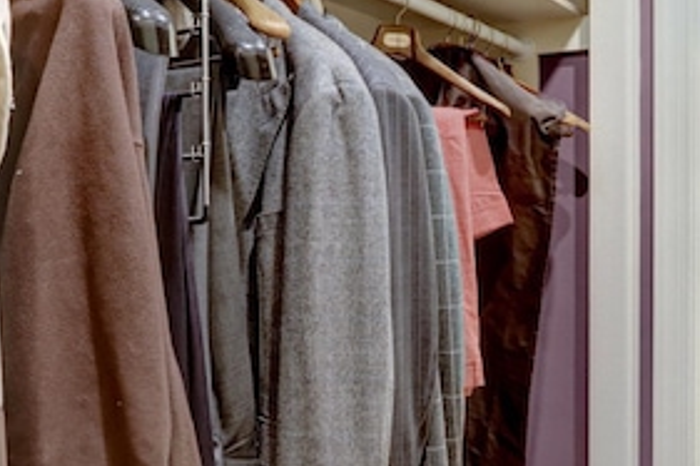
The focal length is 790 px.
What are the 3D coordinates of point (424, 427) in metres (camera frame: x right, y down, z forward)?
(0.10, 0.26, 1.06)

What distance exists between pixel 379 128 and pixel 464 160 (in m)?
0.43

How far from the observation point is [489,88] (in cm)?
168

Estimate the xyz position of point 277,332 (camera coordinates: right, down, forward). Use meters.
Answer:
(-0.08, 0.12, 0.94)

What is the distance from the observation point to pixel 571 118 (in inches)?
67.6

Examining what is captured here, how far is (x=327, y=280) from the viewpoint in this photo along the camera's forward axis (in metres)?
0.93

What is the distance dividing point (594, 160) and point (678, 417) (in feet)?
2.15

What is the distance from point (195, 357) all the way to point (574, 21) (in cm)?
151

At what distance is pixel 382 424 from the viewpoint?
933 millimetres

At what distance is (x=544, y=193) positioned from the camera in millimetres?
1680

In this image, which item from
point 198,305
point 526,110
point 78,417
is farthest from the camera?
point 526,110

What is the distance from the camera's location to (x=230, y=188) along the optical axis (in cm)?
95

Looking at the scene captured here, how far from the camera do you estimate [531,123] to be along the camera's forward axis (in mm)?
1655

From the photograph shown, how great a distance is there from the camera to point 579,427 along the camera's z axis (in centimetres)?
197

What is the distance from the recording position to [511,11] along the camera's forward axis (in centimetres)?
196

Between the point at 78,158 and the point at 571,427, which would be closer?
the point at 78,158

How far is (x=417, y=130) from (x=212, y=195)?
0.99ft

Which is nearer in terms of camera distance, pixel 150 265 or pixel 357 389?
pixel 150 265

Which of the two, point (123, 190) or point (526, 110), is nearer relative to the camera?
point (123, 190)

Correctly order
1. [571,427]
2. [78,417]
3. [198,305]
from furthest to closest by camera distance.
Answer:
[571,427] > [198,305] > [78,417]

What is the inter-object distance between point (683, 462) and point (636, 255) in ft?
1.67

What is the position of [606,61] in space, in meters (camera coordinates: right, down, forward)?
(0.63, -0.42, 1.91)

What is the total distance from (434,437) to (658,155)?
1122 millimetres
